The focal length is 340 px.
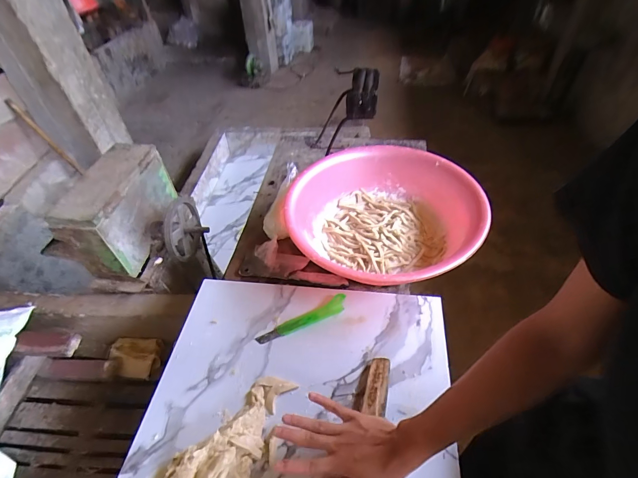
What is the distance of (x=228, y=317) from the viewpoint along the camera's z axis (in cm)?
68.0

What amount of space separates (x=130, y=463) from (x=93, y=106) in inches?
65.42

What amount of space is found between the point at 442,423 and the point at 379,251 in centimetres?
39.0

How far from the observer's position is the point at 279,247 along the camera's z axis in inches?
31.54

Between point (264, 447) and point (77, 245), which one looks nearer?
point (264, 447)

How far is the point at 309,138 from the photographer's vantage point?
107.8 cm

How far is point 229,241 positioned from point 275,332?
141.5cm

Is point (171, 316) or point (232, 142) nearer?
point (171, 316)

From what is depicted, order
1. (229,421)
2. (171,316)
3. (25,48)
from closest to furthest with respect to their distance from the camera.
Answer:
1. (229,421)
2. (171,316)
3. (25,48)

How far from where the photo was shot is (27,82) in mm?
1428

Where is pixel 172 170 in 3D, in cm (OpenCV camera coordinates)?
(-106.0, -49.3, 246.1)

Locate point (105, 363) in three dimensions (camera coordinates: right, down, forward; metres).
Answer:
(-0.611, 0.355, 0.974)

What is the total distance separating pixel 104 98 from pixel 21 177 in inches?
20.72

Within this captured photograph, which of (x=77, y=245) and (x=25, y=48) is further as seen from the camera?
(x=25, y=48)

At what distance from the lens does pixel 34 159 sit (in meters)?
1.547

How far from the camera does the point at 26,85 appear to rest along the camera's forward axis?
1.438 metres

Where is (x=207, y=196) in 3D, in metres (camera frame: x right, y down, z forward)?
(-0.708, -0.270, 2.164)

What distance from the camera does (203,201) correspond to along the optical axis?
2124 mm

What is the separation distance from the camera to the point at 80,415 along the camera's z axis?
952 mm

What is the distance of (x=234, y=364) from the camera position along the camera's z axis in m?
0.614

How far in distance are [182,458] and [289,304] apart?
0.300 meters

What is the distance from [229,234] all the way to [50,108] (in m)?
0.983

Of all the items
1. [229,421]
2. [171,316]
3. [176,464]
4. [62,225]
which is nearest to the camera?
[176,464]
